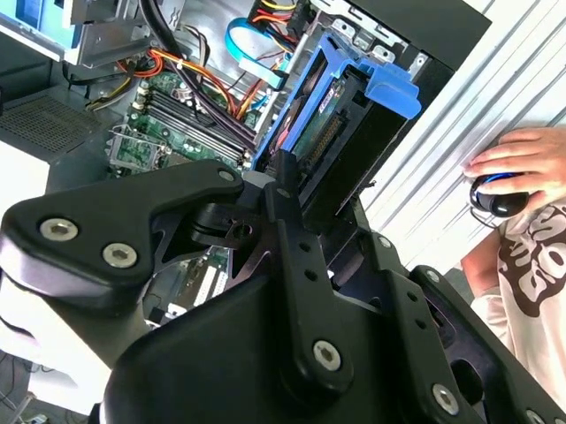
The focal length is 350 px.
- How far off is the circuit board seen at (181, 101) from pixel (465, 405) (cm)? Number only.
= 41.8
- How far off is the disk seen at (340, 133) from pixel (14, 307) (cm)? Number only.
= 10.7
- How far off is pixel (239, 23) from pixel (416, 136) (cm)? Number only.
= 27.6
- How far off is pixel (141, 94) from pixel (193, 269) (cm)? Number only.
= 25.6
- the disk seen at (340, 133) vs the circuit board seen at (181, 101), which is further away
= circuit board
